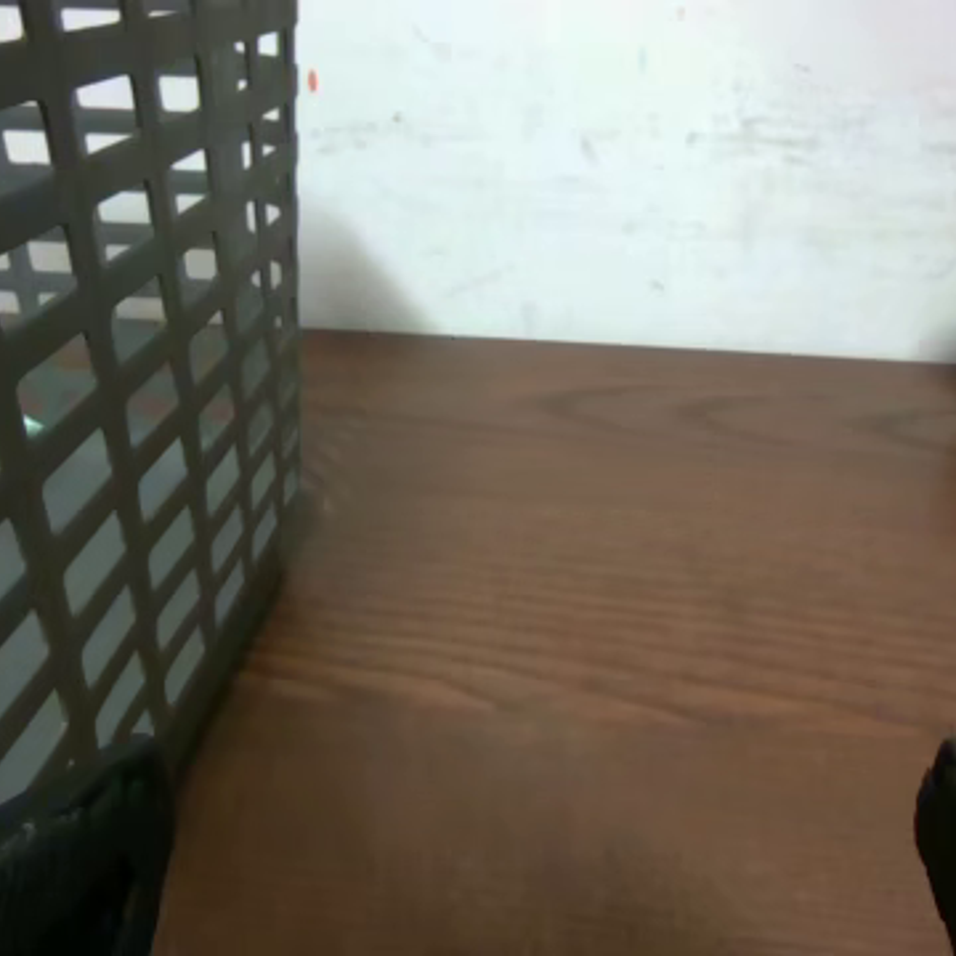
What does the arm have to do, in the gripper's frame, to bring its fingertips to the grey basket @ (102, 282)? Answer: 3.7 in to the left; 1.1 in up; 4.4 in forward
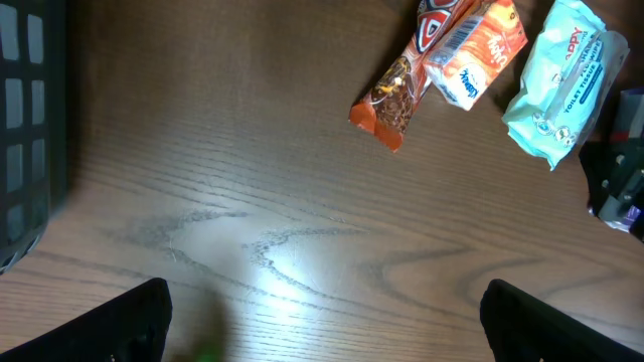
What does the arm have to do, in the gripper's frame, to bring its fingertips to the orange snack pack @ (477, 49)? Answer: 4.4 in to the right; 2.1 in up; 7.2 in forward
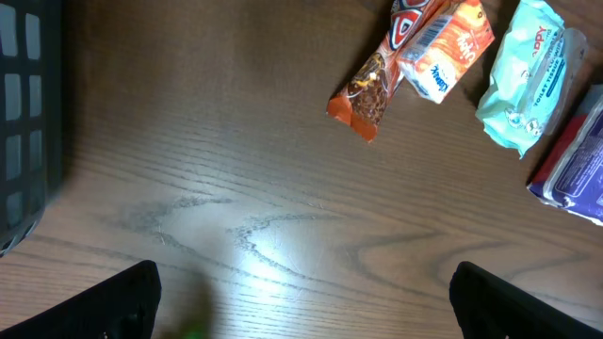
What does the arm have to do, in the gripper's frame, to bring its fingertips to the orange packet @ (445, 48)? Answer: 4.3 in to the right; 2.1 in up; 7.1 in forward
